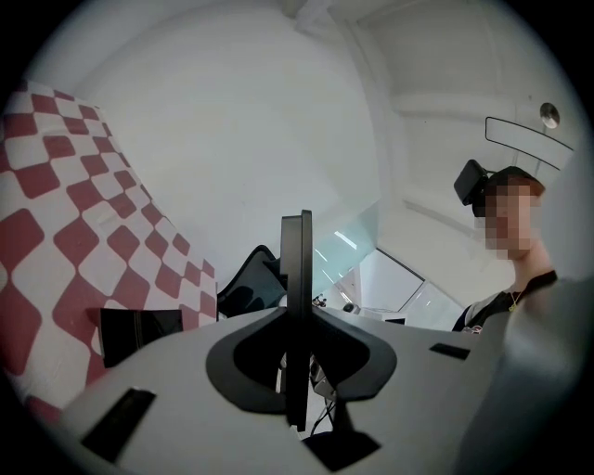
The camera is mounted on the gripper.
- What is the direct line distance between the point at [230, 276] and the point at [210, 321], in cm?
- About 100.7 centimetres.
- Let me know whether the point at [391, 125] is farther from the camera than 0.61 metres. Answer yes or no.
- Yes.
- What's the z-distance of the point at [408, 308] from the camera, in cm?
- About 133.0 centimetres.
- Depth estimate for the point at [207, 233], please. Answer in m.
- About 0.987 metres.
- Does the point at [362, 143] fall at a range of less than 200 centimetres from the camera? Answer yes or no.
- Yes.
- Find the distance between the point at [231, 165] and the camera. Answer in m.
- About 0.856 metres.
